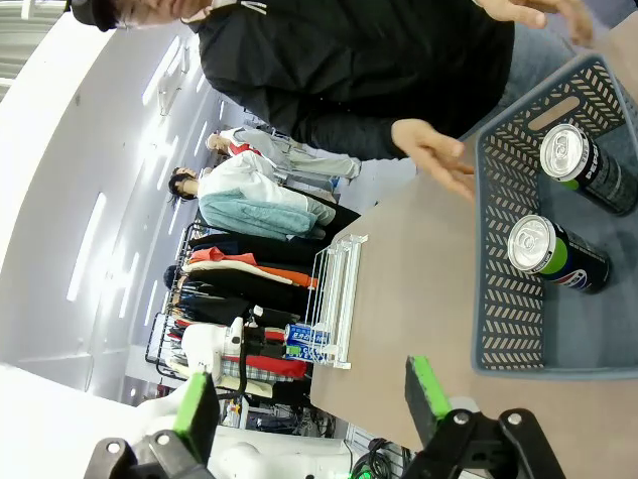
Q1. Range to the spot at (467, 297), in feet? Format: JSON
A1. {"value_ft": 1.9}

Q2. Can you tell how much farther the camera is from the spot at (104, 347) than from the spot at (326, 422), in feet? Format: JSON
A2. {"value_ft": 1.6}

Q3. Who's farther from the camera here, the spot at (121, 347) or the spot at (36, 34)? Format: JSON
A3. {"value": "spot at (121, 347)"}

Q4. If you stretched a string from the spot at (32, 312) straight to the spot at (38, 241), how long would it be, in feet? Format: JSON
A4. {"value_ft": 1.9}

Q5. In three-dimensional space, how far apart are the spot at (467, 297) and the spot at (326, 422), in feet? Format: JSON
A5. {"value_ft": 9.7}

Q6. distance camera the spot at (38, 241)
Answer in feet. Format: JSON
A6. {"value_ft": 7.3}

Q7. From the camera, how far is the spot at (32, 312), in feet? Format: JSON
A7. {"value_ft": 7.3}

